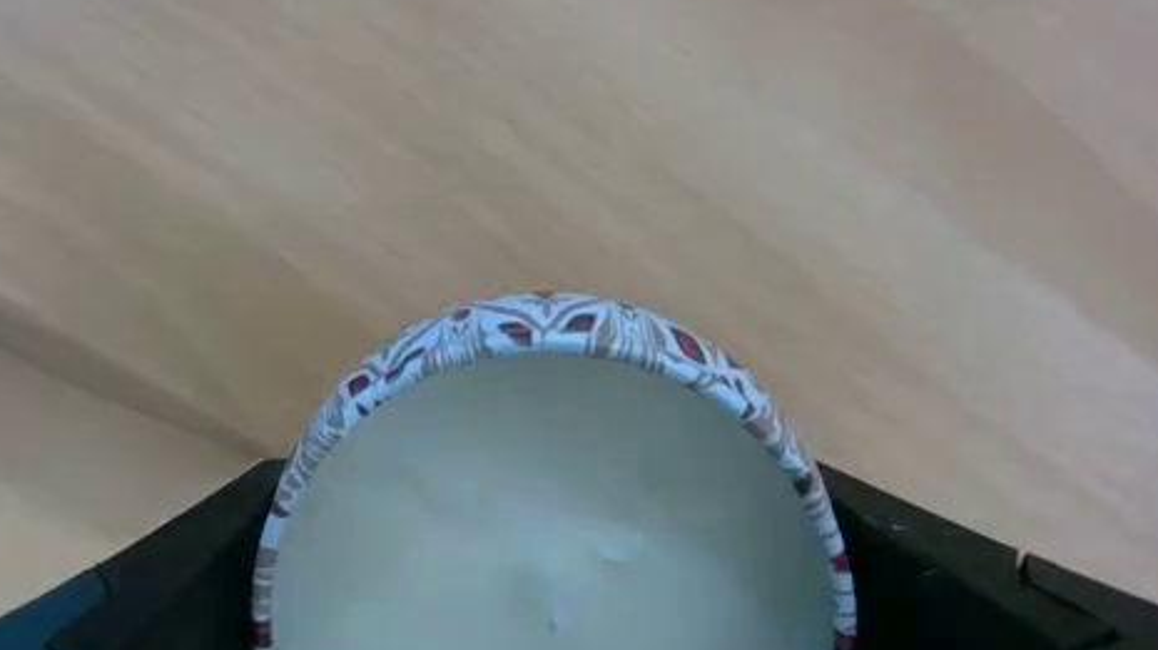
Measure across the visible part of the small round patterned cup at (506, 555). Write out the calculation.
True size ≈ 5.9 cm
Opposite edges: (257, 555), (845, 555)
Apparent size = 845 − 257 = 588 px
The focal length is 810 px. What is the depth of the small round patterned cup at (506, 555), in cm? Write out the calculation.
Depth = focal length × true size ÷ apparent size = 810 × 5.9 ÷ 588 = 8.1 cm
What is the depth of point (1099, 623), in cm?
6.3
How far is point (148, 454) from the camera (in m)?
0.173
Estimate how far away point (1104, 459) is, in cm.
13.2
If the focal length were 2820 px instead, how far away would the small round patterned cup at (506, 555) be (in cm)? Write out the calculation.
Depth = focal length × true size ÷ apparent size = 2820 × 5.9 ÷ 588 = 28.3 cm
